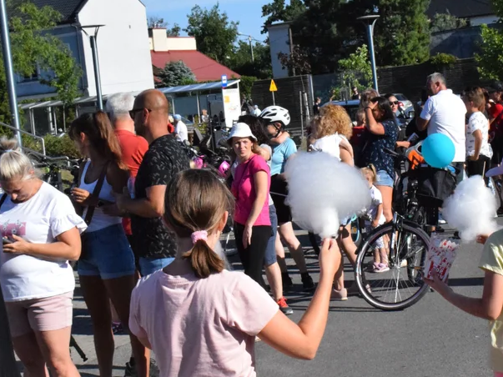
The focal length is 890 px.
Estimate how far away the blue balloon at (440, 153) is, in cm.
657.8
